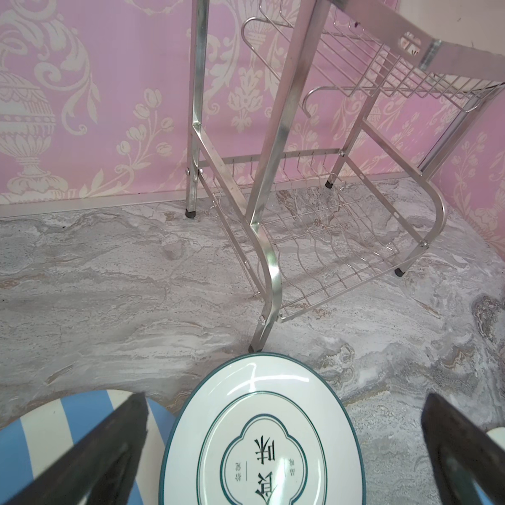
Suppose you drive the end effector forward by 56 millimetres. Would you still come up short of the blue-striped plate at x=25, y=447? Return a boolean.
True

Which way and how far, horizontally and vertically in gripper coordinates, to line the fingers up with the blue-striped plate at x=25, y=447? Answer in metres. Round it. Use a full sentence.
In the end effector's frame, pointing the fingers straight at the blue-striped plate at x=25, y=447 calls for a shift of 0.22 metres to the left and 0.16 metres down.

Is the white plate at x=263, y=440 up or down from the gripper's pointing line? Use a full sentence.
In the end effector's frame, the vertical direction toward the white plate at x=263, y=440 is down.

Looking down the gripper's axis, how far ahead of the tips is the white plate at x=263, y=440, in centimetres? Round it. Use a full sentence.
In the gripper's forward direction, the gap from the tips to the white plate at x=263, y=440 measures 12 centimetres.

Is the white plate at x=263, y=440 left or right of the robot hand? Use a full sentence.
The lateral correction needed for the white plate at x=263, y=440 is to the left.

